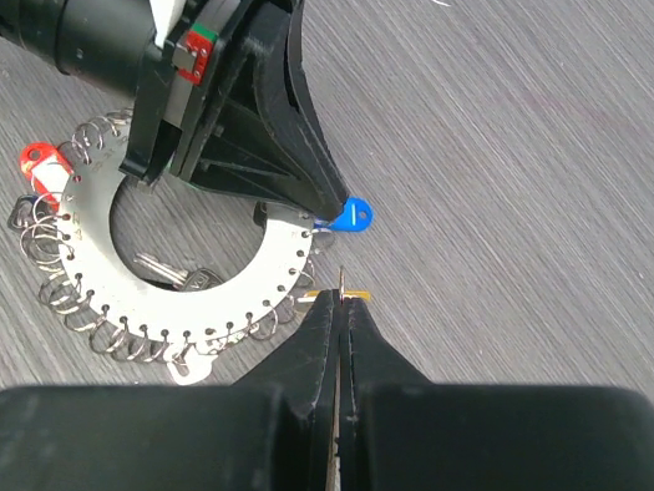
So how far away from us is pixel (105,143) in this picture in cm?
Pixel (105,143) appears at a camera distance of 29.1 cm.
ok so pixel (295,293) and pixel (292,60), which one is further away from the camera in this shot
Out of pixel (295,293) and pixel (292,60), the one further from the camera is pixel (295,293).
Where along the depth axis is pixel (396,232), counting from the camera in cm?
From the look of it, pixel (396,232) is 31.0 cm from the camera.
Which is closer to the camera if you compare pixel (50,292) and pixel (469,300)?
Weighing pixel (50,292) against pixel (469,300) for camera distance, the nearer is pixel (50,292).
